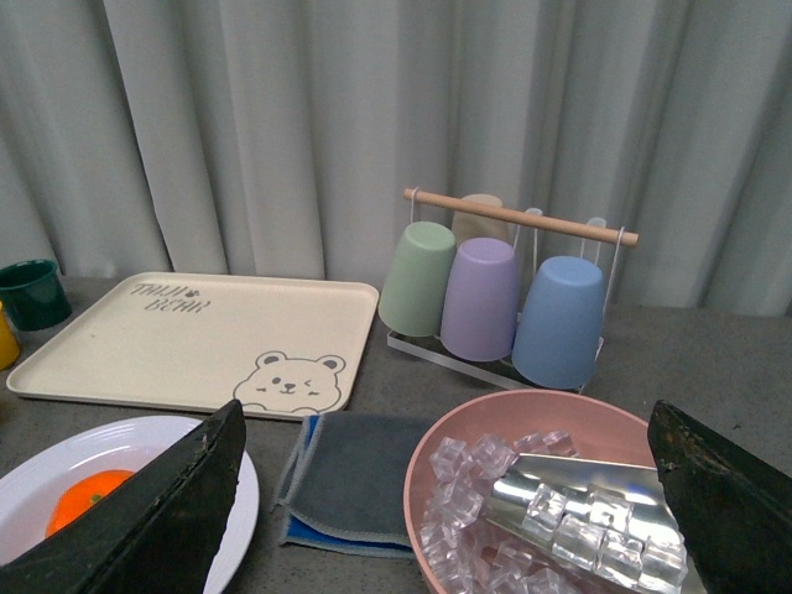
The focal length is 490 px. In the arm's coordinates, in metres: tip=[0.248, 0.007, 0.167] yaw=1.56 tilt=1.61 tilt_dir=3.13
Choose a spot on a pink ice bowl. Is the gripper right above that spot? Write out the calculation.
Pink ice bowl: pixel (505, 412)
Where the gripper would land: below the picture
Offset right in the picture ~ 0.071 m
Offset up in the picture ~ 0.221 m
Picture right, in the arm's axes = (cos(yaw), sin(yaw)) = (cos(1.56), sin(1.56)) = (0.011, 1.000)
Picture up, in the arm's axes = (-sin(yaw), cos(yaw)) = (-1.000, 0.011)
Move = offset right * picture right + offset up * picture up = 0.071 * (0.011, 1.000) + 0.221 * (-1.000, 0.011) = (-0.220, 0.073) m
Target = tip + move = (0.248, 0.007) + (-0.220, 0.073) = (0.028, 0.080) m
Distance to move = sqrt((-0.220)**2 + 0.073**2) = 0.232 m
Lined up (within 0.02 m)? 0.232 >= 0.02, so no
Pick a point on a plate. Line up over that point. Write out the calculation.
Plate: pixel (50, 475)
Where the gripper would land: below the picture
Offset right in the picture ~ -0.303 m
Offset up in the picture ~ 0.214 m
Picture right, in the arm's axes = (cos(yaw), sin(yaw)) = (cos(1.56), sin(1.56)) = (0.011, 1.000)
Picture up, in the arm's axes = (-sin(yaw), cos(yaw)) = (-1.000, 0.011)
Move = offset right * picture right + offset up * picture up = -0.303 * (0.011, 1.000) + 0.214 * (-1.000, 0.011) = (-0.217, -0.301) m
Target = tip + move = (0.248, 0.007) + (-0.217, -0.301) = (0.031, -0.294) m
Distance to move = sqrt((-0.217)**2 + (-0.301)**2) = 0.371 m
Lined up to begin with (within 0.02 m)? 0.371 >= 0.02, so no
